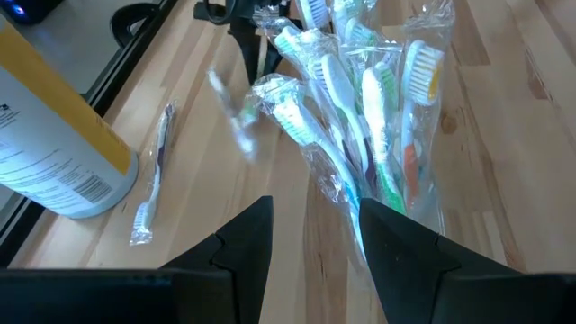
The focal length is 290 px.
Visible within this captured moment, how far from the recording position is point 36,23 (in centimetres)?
249.8

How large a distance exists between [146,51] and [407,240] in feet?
1.933

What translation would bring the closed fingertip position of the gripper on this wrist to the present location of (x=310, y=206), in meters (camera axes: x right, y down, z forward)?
(0.012, 0.025, 0.198)

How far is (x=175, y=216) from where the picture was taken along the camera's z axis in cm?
32.7

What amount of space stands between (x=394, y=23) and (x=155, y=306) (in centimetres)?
51.9

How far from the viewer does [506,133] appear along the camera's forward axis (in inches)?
12.47

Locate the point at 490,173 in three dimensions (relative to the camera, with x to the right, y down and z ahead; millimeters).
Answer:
(204, 9, 294)

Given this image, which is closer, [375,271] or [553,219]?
[375,271]

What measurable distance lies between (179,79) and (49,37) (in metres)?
2.744

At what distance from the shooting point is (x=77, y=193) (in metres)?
0.307

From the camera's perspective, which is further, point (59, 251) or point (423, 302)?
point (59, 251)

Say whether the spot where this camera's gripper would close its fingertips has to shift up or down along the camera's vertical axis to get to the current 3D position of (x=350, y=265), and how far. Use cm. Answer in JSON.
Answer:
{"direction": "down", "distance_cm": 7.3}

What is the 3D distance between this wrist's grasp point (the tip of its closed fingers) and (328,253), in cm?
18.1

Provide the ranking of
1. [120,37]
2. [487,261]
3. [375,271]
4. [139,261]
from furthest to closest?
1. [120,37]
2. [139,261]
3. [375,271]
4. [487,261]

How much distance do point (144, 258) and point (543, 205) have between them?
0.395 meters

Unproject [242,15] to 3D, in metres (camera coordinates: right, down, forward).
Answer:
(-0.054, -0.169, 0.330)

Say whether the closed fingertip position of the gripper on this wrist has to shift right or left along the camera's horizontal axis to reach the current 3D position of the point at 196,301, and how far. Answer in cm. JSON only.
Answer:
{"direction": "left", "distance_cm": 2.4}

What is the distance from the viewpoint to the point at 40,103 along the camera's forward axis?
247 millimetres

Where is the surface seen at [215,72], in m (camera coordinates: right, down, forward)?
(-0.119, -0.147, 0.464)

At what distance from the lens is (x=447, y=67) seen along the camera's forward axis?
387 mm

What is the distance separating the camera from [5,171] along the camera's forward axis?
0.255 meters

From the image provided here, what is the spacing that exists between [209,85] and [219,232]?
1.349 feet

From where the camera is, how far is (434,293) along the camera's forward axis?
0.200 feet

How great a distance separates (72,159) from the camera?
28.0 cm

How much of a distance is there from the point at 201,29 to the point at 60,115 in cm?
36.0

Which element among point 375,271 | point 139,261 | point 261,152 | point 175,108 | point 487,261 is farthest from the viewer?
point 175,108
